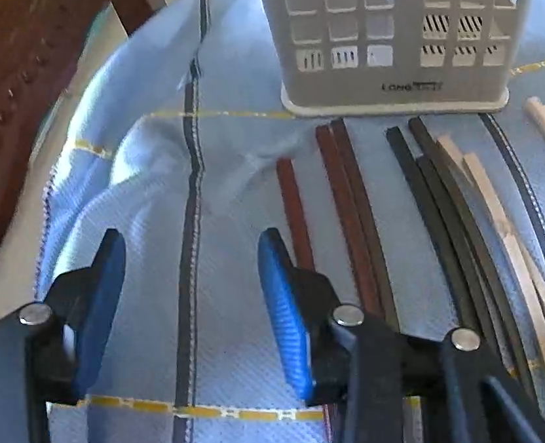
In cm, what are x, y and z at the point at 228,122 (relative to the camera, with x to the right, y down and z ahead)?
(-2.4, -5.5, 21.9)

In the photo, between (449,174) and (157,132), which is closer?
(449,174)

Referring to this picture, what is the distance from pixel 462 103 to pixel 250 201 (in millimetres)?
131

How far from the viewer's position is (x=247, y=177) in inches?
8.00

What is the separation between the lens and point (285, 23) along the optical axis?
17.3cm

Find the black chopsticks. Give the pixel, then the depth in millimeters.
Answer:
(437, 216), 179 millimeters

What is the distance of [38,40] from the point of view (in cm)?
15.3

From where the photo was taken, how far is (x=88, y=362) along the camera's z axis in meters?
0.074

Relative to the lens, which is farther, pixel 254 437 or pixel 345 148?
pixel 345 148

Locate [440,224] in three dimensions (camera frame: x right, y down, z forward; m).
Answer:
(0.078, 0.004, 0.177)

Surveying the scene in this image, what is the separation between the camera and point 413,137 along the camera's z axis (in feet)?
0.668

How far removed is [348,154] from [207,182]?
7.3cm

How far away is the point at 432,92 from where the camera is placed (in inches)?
7.88

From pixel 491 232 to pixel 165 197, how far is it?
163 mm

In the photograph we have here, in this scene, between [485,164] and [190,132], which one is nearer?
[485,164]

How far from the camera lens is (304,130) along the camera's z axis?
213 mm

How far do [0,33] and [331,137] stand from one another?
17.1cm

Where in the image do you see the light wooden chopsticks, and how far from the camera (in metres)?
(509, 236), 0.164 metres

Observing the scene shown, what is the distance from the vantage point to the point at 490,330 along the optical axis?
150mm

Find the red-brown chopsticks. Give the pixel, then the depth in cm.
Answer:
(345,203), 19.0 cm
